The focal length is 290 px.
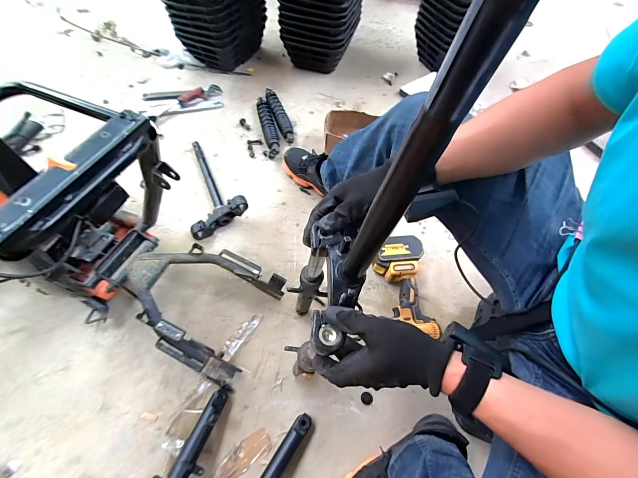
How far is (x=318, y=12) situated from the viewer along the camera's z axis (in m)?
1.02

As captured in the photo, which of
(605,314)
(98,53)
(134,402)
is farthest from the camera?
(98,53)

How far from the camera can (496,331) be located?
45.8 centimetres

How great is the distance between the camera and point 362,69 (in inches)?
49.03

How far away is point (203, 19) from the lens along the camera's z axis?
103.4cm

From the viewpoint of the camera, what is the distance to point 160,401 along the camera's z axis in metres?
0.61

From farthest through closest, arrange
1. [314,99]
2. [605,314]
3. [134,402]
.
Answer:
[314,99] > [134,402] > [605,314]

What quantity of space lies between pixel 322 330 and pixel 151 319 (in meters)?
0.44

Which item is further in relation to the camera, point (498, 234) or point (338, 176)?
point (338, 176)

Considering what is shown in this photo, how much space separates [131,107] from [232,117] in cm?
39.4

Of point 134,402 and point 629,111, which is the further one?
point 134,402

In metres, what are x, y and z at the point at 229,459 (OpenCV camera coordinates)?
(-0.170, 0.421, 0.562)

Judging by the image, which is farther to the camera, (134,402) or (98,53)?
(98,53)

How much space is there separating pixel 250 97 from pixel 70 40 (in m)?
0.92

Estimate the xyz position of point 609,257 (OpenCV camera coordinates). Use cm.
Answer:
(22.0, 1.4, 22.3)

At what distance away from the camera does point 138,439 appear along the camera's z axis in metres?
0.58

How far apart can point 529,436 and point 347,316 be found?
182 mm

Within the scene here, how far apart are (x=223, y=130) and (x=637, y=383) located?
44.15 inches

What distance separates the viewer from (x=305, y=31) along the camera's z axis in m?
1.08

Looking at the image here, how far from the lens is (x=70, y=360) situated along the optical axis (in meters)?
0.65

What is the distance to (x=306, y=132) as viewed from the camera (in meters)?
1.04

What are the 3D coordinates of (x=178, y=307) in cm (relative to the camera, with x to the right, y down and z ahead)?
(-34.0, 16.5, 71.2)

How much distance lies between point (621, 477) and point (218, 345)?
64.2 centimetres
